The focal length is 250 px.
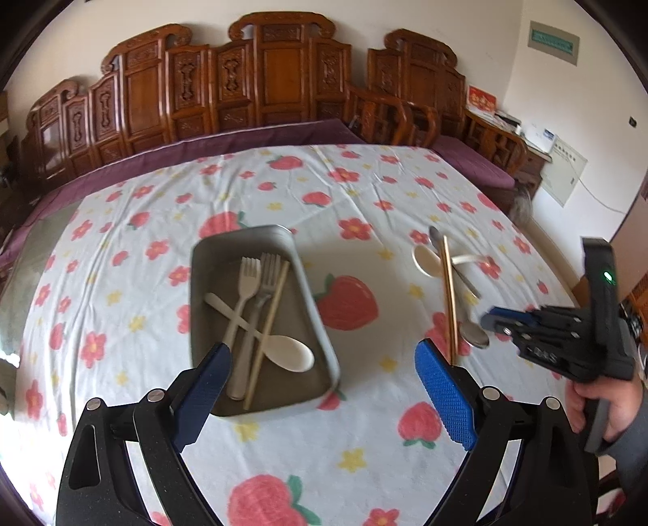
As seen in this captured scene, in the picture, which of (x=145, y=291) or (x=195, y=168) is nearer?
(x=145, y=291)

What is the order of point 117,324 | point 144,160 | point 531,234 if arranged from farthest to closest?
point 531,234 > point 144,160 > point 117,324

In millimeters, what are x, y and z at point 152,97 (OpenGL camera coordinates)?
(-821, 856, -749)

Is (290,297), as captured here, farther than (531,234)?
No

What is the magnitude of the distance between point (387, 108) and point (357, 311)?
33.44 inches

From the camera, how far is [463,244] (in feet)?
1.285

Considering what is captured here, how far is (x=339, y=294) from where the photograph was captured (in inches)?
11.97

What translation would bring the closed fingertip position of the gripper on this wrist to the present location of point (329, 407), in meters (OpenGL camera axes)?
(0.006, -0.093, -0.087)

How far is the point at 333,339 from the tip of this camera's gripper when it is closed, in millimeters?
140

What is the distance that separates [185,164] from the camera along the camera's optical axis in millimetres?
514

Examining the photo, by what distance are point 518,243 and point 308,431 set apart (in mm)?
542

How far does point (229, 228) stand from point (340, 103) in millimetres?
1079

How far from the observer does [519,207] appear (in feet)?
4.297

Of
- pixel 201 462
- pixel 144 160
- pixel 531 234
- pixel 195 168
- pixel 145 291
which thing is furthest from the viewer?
pixel 531 234

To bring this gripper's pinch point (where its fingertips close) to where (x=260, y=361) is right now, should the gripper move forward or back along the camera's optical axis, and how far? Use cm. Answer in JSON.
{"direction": "forward", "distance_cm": 10.2}

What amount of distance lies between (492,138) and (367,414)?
1.541 meters

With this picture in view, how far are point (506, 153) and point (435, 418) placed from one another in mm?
1446

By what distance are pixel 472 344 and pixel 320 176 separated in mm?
415

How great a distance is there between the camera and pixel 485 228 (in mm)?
437

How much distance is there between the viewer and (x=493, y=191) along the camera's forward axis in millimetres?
944

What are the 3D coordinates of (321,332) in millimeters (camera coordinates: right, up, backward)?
(-2, -51, -218)

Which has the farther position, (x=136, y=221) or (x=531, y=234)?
(x=531, y=234)

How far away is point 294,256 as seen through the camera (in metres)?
0.287

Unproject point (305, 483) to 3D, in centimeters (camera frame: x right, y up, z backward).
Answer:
(-1.6, -18.8, -16.6)

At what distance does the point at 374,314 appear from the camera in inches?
11.41

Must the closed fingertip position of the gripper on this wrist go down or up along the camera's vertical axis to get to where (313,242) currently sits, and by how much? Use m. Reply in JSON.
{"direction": "up", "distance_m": 0.082}

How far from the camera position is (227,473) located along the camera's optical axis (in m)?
0.163
